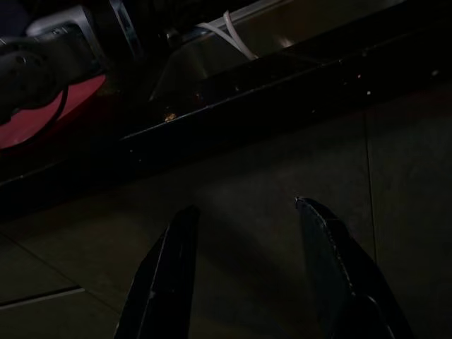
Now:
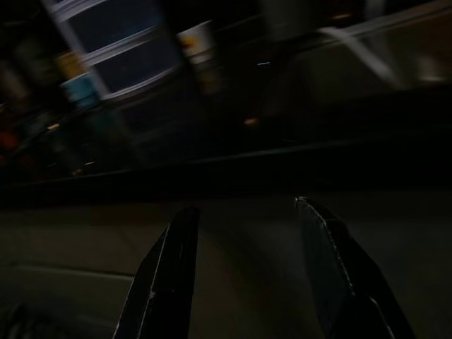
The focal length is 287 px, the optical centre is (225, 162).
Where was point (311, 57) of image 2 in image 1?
[189, 50]
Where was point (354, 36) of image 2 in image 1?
[219, 28]
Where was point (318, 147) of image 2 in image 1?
[170, 123]
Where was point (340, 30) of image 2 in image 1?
[209, 22]
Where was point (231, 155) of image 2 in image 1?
[104, 145]
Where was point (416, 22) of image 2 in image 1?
[266, 10]
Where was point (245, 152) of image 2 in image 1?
[116, 140]
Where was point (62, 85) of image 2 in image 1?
out of view
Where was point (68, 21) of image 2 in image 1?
out of view
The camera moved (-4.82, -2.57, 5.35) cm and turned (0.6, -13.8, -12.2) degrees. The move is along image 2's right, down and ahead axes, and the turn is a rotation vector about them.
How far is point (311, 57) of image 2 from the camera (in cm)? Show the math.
Match in image 1: (189, 50)
Lens distortion: small
Without the rotation = (189, 50) rotated by (-0.6, 13.8, 12.2) degrees = (282, 55)
Shift in x = 282 - 311 = -29 px
Pixels from centre = 282 - 225 = 57 px
Depth = (focal length × move right - pixels from centre × move ahead) / shift = (287 × (-4.82) - 57 × 5.35) / (-29) = (-1383.34 - 304.95) / (-29) = -1688.29 / (-29) = 58.2 cm
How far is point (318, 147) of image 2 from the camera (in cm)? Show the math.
Match in image 1: (170, 123)
Lens distortion: small
Without the rotation = (170, 123) rotated by (-0.6, 13.8, 12.2) degrees = (248, 123)
Shift in x = 248 - 318 = -70 px
Pixels from centre = 248 - 225 = 23 px
Depth = (focal length × move right - pixels from centre × move ahead) / shift = (287 × (-4.82) - 23 × 5.35) / (-70) = (-1383.34 - 123.05) / (-70) = -1506.39 / (-70) = 21.5 cm
